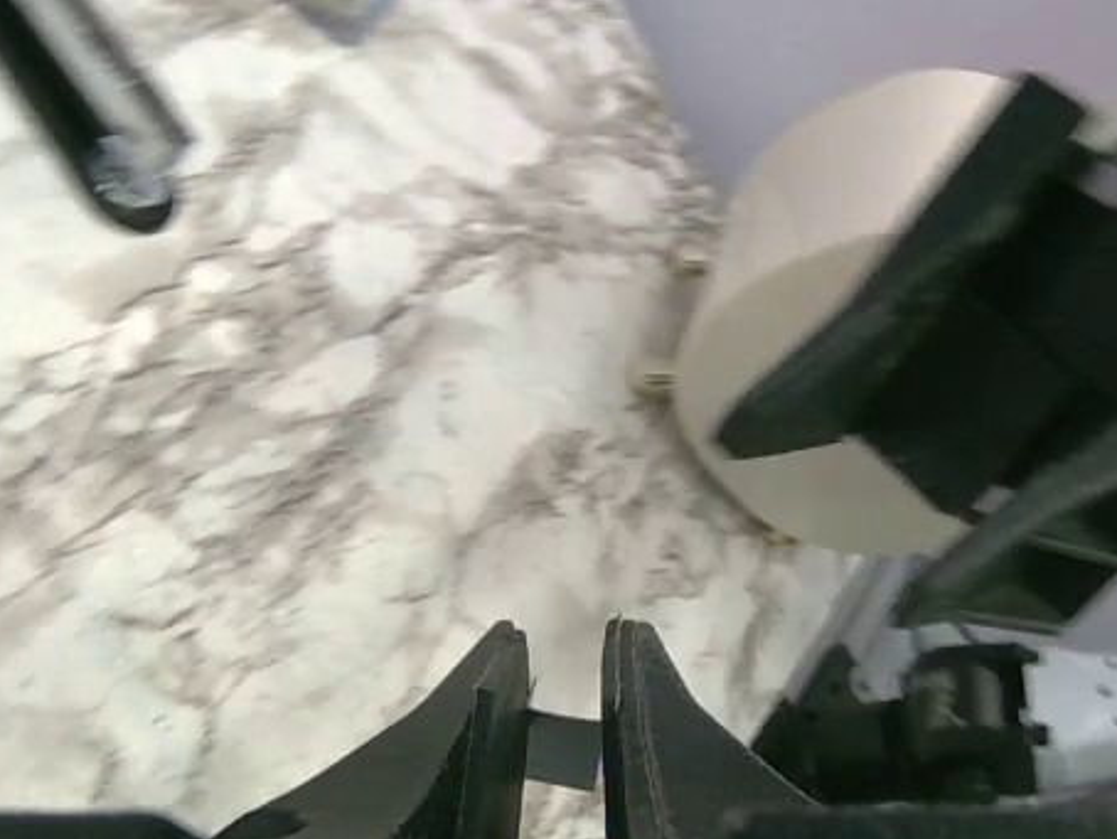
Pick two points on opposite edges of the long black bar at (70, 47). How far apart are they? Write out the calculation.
Real size ≈ 4.1 cm
Edges: (10, 88), (106, 24)
Size in the image = √((106 - 10)² + (88 - 24)²) = 115 px
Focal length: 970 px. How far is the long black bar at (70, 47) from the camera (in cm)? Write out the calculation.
Distance = focal length × real size / size in the image = 970 × 4.1 / 115 = 34.6 cm
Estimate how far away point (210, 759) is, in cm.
32.7
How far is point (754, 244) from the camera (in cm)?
53.0
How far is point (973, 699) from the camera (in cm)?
52.4
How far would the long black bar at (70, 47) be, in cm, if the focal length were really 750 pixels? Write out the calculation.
Distance = focal length × real size / size in the image = 750 × 4.1 / 115 = 26.7 cm
